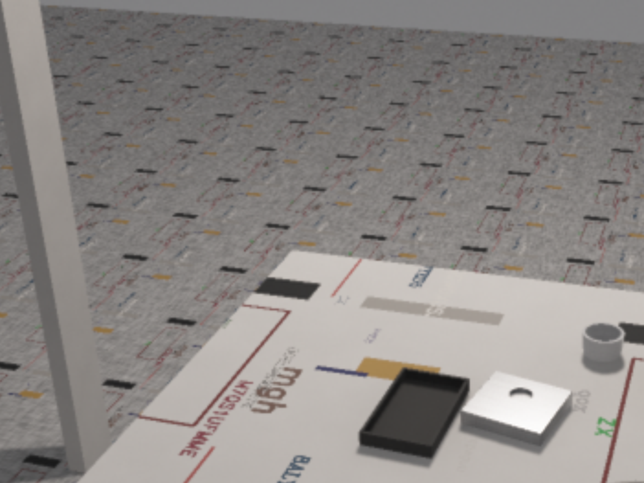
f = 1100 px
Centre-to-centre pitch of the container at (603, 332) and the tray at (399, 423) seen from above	177 mm
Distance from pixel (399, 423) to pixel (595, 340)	181 mm
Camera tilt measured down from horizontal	25 deg
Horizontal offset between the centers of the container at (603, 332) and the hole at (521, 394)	108 mm
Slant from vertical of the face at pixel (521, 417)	88 deg
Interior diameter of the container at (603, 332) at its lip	29 mm
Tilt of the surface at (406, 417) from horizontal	0 deg
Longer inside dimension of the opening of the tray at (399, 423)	89 mm
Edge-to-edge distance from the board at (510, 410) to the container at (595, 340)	66 mm
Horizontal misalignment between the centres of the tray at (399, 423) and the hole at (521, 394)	80 mm
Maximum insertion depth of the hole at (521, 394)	4 mm
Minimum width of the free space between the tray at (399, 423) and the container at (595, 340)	107 mm
